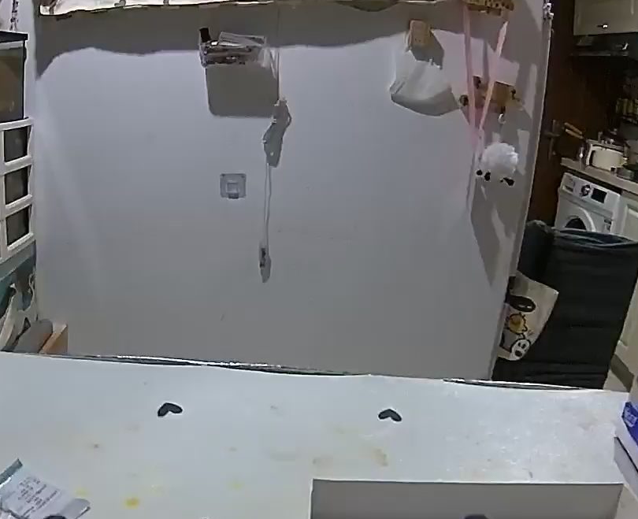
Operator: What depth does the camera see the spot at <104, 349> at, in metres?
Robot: 1.4
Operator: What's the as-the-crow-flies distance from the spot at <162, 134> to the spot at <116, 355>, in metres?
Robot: 0.6
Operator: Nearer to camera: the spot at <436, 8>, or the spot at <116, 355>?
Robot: spot at <436, 8>
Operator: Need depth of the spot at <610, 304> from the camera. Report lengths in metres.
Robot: 1.5
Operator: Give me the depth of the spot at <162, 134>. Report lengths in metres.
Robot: 1.3
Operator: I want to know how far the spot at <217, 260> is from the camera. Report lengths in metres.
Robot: 1.3
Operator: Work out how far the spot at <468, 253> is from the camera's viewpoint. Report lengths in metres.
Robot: 1.4
